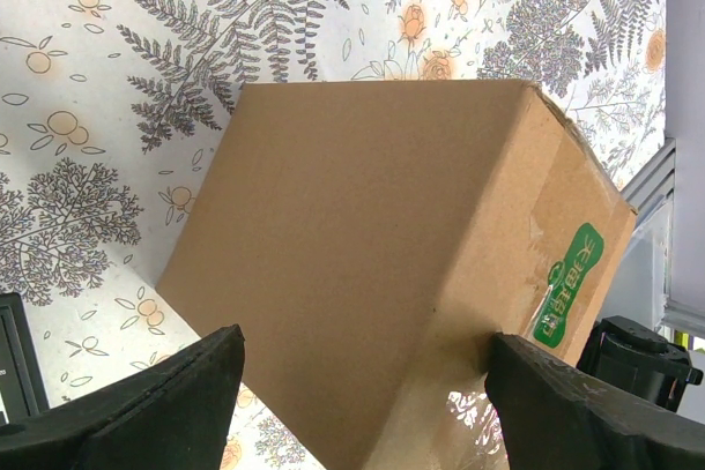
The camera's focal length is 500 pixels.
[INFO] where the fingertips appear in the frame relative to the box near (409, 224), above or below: below
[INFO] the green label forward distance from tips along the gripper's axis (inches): 1.0
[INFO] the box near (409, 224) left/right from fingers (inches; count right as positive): 0.5
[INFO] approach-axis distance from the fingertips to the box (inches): 0.7
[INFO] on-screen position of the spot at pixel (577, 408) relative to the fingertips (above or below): below
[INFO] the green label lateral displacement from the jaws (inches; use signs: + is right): 2.6
